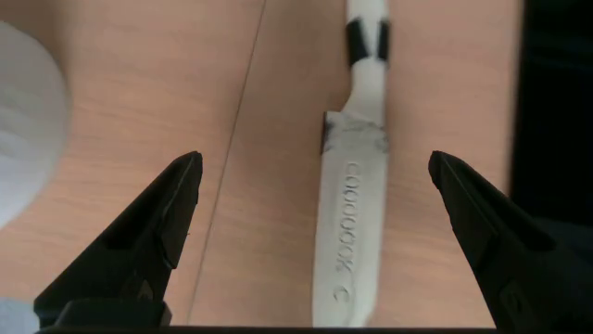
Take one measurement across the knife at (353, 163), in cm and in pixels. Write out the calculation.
True size ≈ 4.5 cm
Edges: (321, 161), (386, 166)
Apparent size = √((386 − 321)² + (166 − 161)²) = 65 px
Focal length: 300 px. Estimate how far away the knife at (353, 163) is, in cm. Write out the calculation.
Distance = focal length × true size ÷ apparent size = 300 × 4.5 ÷ 65 = 20.8 cm
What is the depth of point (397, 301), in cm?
19.7
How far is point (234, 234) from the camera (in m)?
0.21
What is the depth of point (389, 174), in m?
0.22
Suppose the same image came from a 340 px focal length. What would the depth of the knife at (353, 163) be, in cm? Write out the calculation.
Distance = focal length × true size ÷ apparent size = 340 × 4.5 ÷ 65 = 23.5 cm
